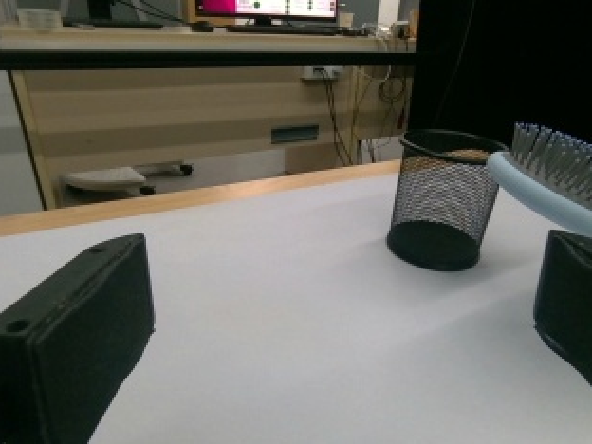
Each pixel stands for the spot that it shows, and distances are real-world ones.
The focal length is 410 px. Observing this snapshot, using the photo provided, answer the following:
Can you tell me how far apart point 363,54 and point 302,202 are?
99.8cm

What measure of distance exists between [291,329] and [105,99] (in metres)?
1.266

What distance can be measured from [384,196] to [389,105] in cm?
144.4

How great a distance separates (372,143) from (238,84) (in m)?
0.706

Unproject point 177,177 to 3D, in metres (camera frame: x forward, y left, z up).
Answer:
(2.193, 0.629, 0.236)

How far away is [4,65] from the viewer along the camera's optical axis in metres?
0.878

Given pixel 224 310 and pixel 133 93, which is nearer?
pixel 224 310

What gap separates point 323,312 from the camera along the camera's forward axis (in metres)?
0.287

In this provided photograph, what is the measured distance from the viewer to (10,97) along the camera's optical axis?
3.770ft

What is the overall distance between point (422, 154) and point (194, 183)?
6.367 feet

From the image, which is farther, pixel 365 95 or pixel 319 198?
pixel 365 95

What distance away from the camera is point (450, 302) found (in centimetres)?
30.4

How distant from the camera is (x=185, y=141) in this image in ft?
4.849

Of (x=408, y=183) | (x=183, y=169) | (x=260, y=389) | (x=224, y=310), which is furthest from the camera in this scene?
(x=183, y=169)

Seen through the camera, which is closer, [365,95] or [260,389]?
[260,389]

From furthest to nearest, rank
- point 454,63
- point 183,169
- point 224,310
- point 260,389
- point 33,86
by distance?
point 183,169 → point 454,63 → point 33,86 → point 224,310 → point 260,389

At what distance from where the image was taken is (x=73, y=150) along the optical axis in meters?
1.321

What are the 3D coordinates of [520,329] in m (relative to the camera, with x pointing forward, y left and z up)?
(0.279, -0.154, -0.074)

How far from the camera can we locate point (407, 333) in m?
0.272

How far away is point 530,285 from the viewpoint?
0.329 metres

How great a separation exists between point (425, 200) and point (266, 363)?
17.7 cm

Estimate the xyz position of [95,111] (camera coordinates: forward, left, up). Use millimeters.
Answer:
(1297, 629, 349)

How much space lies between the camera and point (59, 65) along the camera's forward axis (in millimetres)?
929
